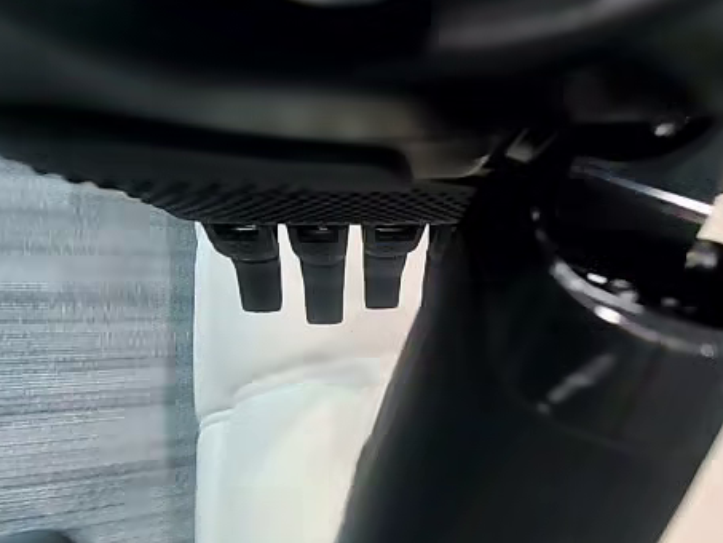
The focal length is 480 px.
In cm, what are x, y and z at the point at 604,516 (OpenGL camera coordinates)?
(3.1, -3.1, -6.0)

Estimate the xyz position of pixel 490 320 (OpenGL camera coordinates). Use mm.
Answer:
(16, -6, -60)

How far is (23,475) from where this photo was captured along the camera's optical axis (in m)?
0.55

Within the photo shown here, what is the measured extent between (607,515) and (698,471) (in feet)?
0.04

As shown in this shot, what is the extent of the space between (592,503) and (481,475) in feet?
0.04

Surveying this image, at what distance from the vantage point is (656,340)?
5.1cm

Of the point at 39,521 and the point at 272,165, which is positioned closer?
the point at 272,165

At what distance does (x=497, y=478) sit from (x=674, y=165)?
45 mm

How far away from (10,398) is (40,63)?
2.150 ft

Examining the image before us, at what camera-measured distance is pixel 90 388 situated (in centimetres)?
58.9

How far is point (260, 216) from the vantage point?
0.09m

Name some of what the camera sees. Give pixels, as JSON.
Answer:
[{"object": "grey striped carpet", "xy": [5, 382]}]

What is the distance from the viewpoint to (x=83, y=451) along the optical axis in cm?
57.0

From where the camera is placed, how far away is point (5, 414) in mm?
559

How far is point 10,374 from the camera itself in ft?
1.88

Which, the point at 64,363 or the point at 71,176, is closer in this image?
the point at 71,176

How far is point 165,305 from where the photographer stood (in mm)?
642
